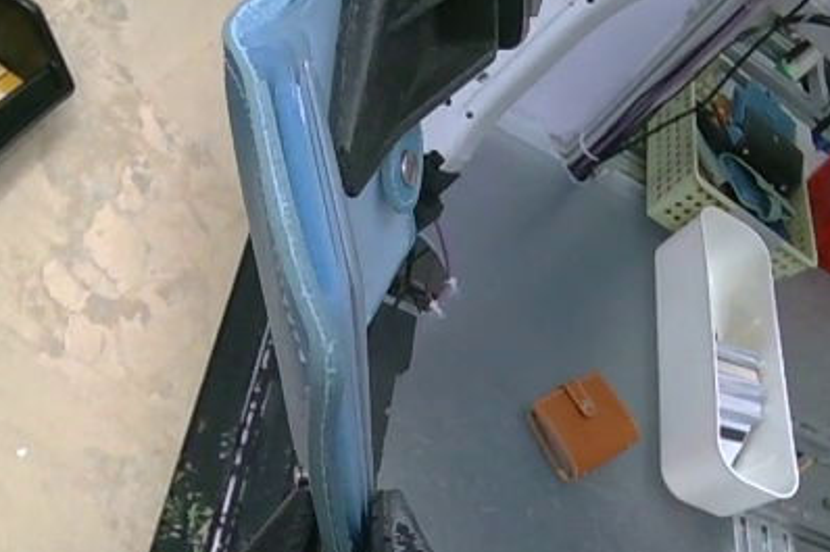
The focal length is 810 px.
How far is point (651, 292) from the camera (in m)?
0.92
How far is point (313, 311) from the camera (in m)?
0.10
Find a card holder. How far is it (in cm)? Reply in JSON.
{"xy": [584, 428], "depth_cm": 73.9}
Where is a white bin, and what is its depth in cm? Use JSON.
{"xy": [714, 271], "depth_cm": 89.5}
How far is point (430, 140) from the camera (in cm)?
58.9
